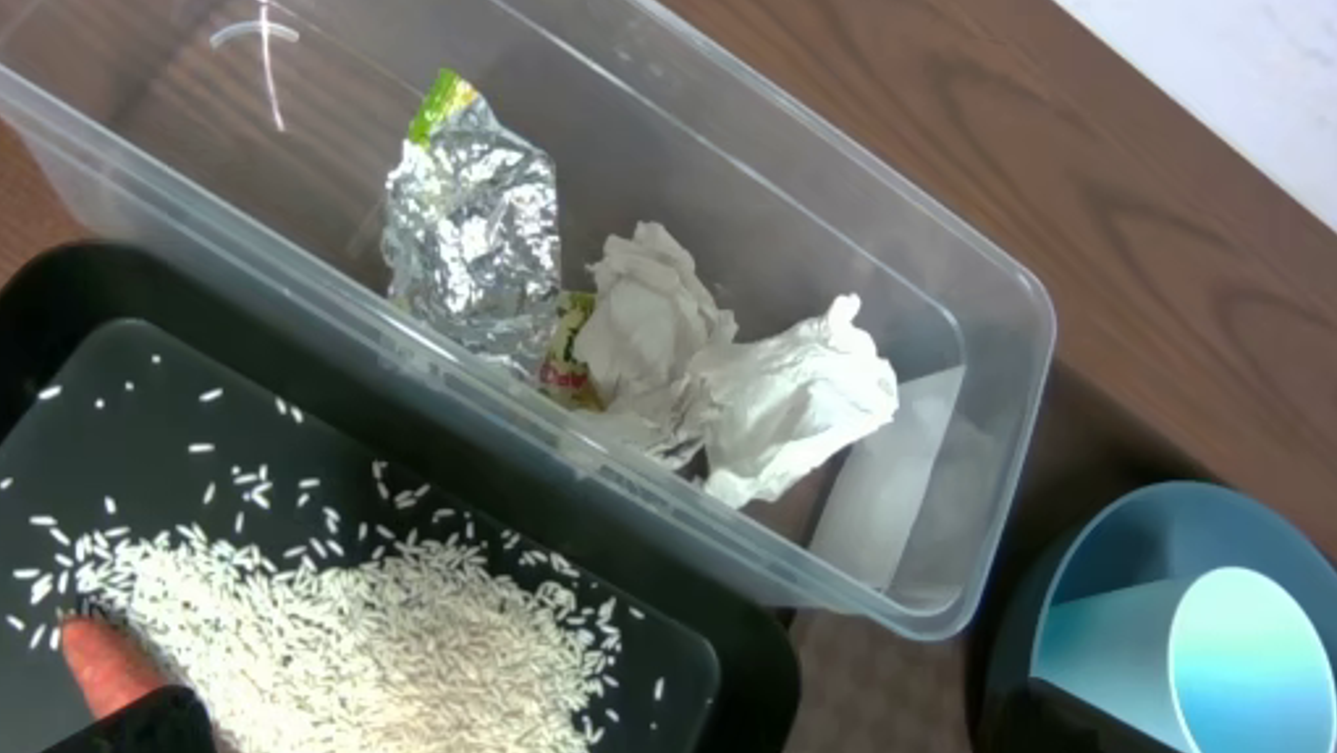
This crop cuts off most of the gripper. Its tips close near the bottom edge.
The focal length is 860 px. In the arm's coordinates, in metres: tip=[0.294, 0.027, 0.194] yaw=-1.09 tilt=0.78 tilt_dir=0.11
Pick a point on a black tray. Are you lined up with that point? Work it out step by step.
Black tray: at (100, 321)
Spot straight below the gripper: (382, 677)
Error right in the picture ~ -0.097 m
Error up in the picture ~ 0.109 m
Picture right, in the arm's axes = (cos(yaw), sin(yaw)) = (cos(-1.09), sin(-1.09)) = (0.462, -0.887)
Picture up, in the arm's axes = (-sin(yaw), cos(yaw)) = (0.887, 0.462)
Move = error right * picture right + error up * picture up = -0.097 * (0.462, -0.887) + 0.109 * (0.887, 0.462) = (0.052, 0.136) m
New position = tip + move = (0.294, 0.027) + (0.052, 0.136) = (0.346, 0.163) m
Length of the move = sqrt(0.052**2 + 0.136**2) = 0.146 m
Lined up (within 0.02 m)? 0.146 >= 0.02, so no
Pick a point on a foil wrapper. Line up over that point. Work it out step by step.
Foil wrapper: at (473, 179)
Spot straight below the gripper: (382, 677)
Error right in the picture ~ 0.014 m
Error up in the picture ~ 0.161 m
Picture right, in the arm's axes = (cos(yaw), sin(yaw)) = (cos(-1.09), sin(-1.09)) = (0.462, -0.887)
Picture up, in the arm's axes = (-sin(yaw), cos(yaw)) = (0.887, 0.462)
Move = error right * picture right + error up * picture up = 0.014 * (0.462, -0.887) + 0.161 * (0.887, 0.462) = (0.149, 0.062) m
New position = tip + move = (0.294, 0.027) + (0.149, 0.062) = (0.443, 0.089) m
Length of the move = sqrt(0.149**2 + 0.062**2) = 0.161 m
Lined up already (within 0.02 m)? 0.161 >= 0.02, so no
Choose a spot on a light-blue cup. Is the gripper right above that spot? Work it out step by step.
Light-blue cup: at (1254, 675)
Spot straight below the gripper: (382, 677)
Error right in the picture ~ 0.300 m
Error up in the picture ~ 0.002 m
Picture right, in the arm's axes = (cos(yaw), sin(yaw)) = (cos(-1.09), sin(-1.09)) = (0.462, -0.887)
Picture up, in the arm's axes = (-sin(yaw), cos(yaw)) = (0.887, 0.462)
Move = error right * picture right + error up * picture up = 0.300 * (0.462, -0.887) + 0.002 * (0.887, 0.462) = (0.140, -0.265) m
New position = tip + move = (0.294, 0.027) + (0.140, -0.265) = (0.434, -0.238) m
Length of the move = sqrt(0.140**2 + (-0.265)**2) = 0.300 m
Lined up (within 0.02 m)? 0.300 >= 0.02, so no
